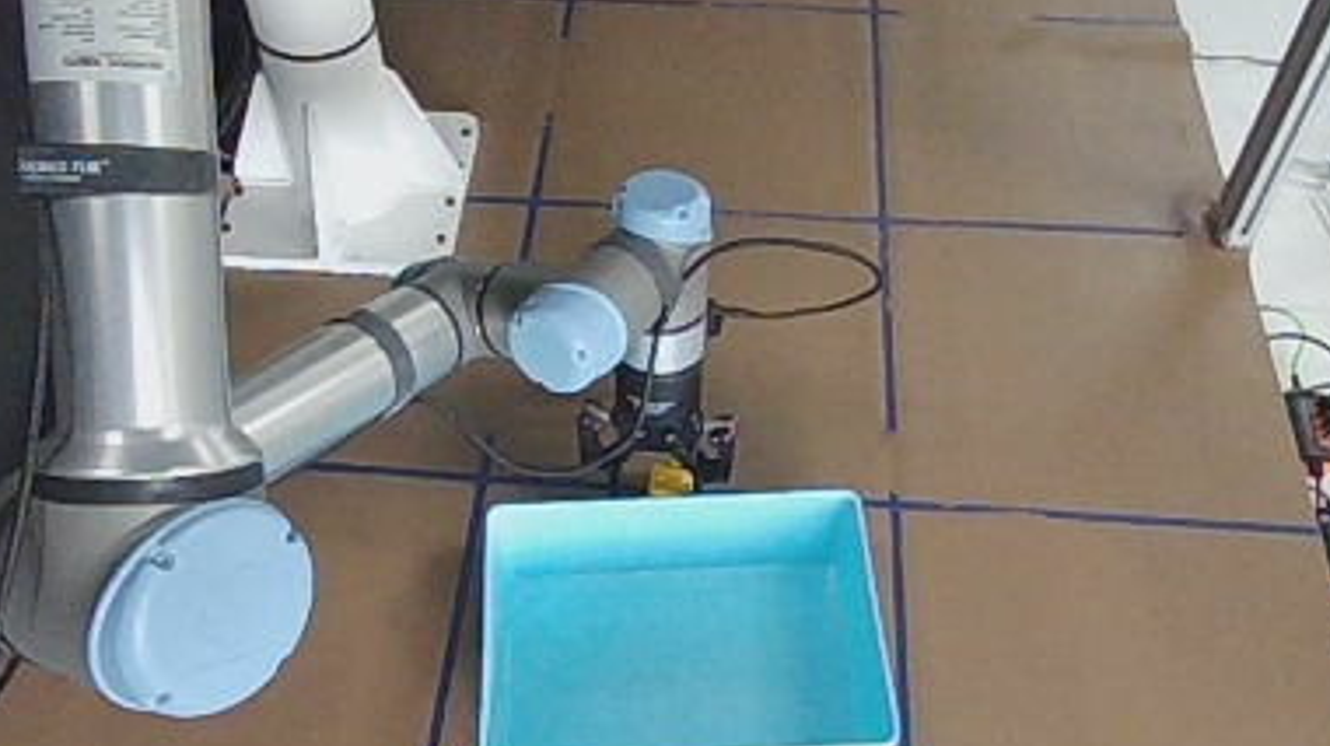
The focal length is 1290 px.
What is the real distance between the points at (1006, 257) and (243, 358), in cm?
83.2
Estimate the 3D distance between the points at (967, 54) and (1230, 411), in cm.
61.8
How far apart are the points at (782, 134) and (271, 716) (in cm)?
91.5
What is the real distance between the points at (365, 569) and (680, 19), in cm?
91.3
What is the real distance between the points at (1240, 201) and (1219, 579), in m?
0.458
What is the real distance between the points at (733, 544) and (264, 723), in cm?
43.9
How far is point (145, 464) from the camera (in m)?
0.632
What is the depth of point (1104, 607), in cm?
117.3
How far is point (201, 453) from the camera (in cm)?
64.9
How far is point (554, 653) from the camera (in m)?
1.139
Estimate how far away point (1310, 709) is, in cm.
111.5
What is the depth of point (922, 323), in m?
1.374
